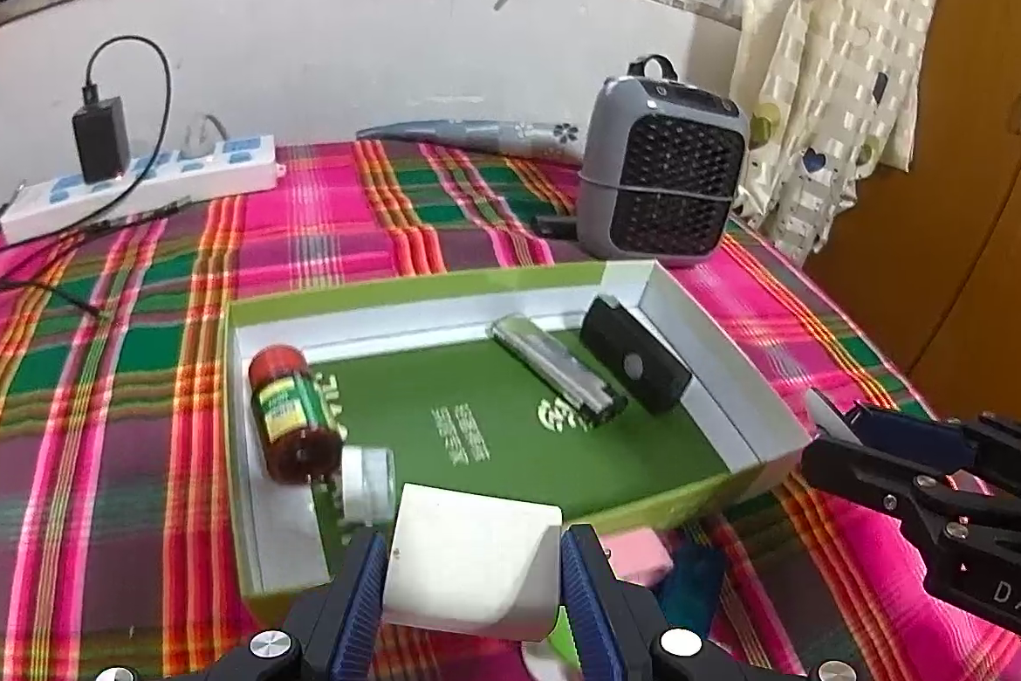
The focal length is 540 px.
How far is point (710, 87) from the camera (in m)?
0.707
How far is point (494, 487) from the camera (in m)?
0.217
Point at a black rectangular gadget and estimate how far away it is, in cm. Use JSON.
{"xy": [635, 352], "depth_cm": 25.6}
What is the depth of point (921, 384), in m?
0.790
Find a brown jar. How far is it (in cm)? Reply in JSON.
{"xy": [289, 416], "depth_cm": 18.9}
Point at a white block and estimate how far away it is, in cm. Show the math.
Position in the image: (470, 561)
Endpoints: (465, 635), (486, 496)
Size in the image = √((486 - 465)² + (635 - 496)²) = 141 px
Physical size ≈ 3.3 cm
Depth = focal length × physical size / size in the image = 540 × 3.3 / 141 = 12.6 cm
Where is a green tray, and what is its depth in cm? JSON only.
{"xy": [751, 409], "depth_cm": 24.6}
